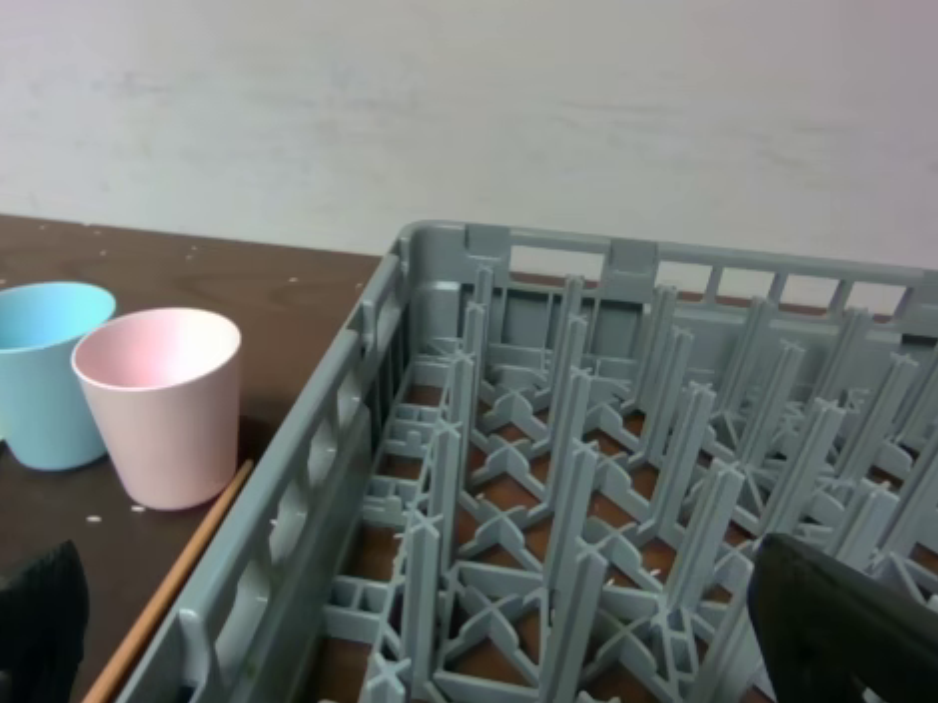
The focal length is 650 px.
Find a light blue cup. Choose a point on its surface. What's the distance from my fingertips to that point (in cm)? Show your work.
Where the fingertips would meet: at (419, 594), depth ≈ 9.5 cm
Light blue cup: at (16, 330), depth ≈ 34.7 cm
Forward = object depth − fingertip depth = 34.7 − 9.5 = 25.2 cm
Right of the fingertips ≈ -21.8 cm
Down from the fingertips ≈ -4.9 cm
Straight-line distance = √(forward² + right² + down²) = √(25.2² + (-21.8)² + (-4.9)²) = 33.7 cm
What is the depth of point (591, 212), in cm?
57.5
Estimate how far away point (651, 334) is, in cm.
42.5
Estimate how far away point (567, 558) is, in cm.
27.3
